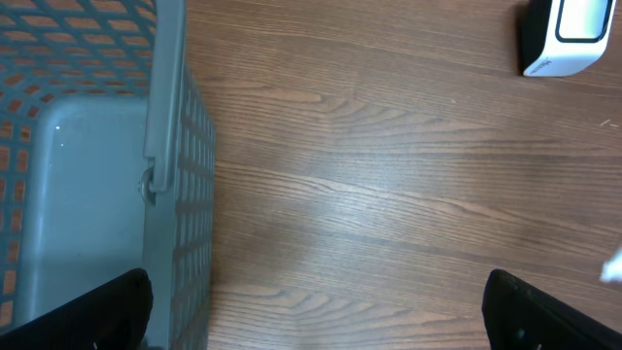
1. what is distance of the spot at pixel (305,282) to the camera
(in inches) Just the number.
17.5
2. How far are the spot at pixel (342,197) and the spot at pixel (153,317) from each other (inches)? Just the number.
12.5
3. From this vantage point, how far off is the spot at pixel (153,317) (inches)? Just the number.
6.8
4. please estimate depth for the spot at pixel (319,238)
(in inches) Just the number.
17.8
5. What depth would a depth sensor at the camera report for the spot at pixel (112,254) (inches)? Just the number.
16.8
